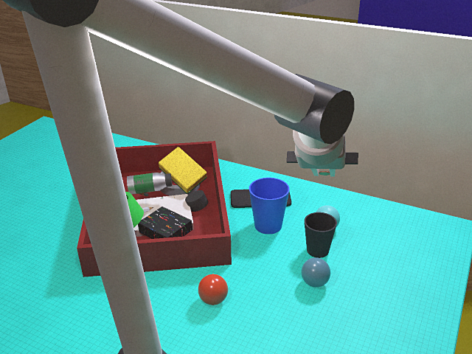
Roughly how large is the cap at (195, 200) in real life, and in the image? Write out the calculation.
Actual size ≈ 4.4 cm
Opposite edges: (188, 205), (205, 196)
Apparent size = √((205 − 188)² + (205 − 196)²) = 19 px
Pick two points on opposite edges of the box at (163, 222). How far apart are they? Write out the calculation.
Actual size ≈ 11.5 cm
Opposite edges: (138, 224), (191, 220)
Apparent size = √((191 − 138)² + (224 − 220)²) = 53 px
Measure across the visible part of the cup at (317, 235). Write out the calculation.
Actual size ≈ 5.6 cm
Opposite edges: (305, 235), (333, 235)
Apparent size = 333 − 305 = 28 px
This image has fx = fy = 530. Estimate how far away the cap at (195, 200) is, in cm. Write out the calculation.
Distance from the camera = focal length × actual size / apparent size = 530 × 4.4 / 19 = 122.7 cm
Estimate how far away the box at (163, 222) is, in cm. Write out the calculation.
Distance from the camera = focal length × actual size / apparent size = 530 × 11.5 / 53 = 115.0 cm
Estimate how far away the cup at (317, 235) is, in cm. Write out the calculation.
Distance from the camera = focal length × actual size / apparent size = 530 × 5.6 / 28 = 106.0 cm
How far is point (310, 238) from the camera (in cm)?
107.4
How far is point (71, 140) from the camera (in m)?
0.46
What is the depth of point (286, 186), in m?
1.15
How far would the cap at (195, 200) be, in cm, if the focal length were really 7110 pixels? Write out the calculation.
Distance from the camera = focal length × actual size / apparent size = 7110 × 4.4 / 19 = 1646.5 cm
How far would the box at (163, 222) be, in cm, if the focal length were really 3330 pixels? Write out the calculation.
Distance from the camera = focal length × actual size / apparent size = 3330 × 11.5 / 53 = 722.5 cm
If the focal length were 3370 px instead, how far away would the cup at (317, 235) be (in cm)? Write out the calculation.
Distance from the camera = focal length × actual size / apparent size = 3370 × 5.6 / 28 = 674.0 cm
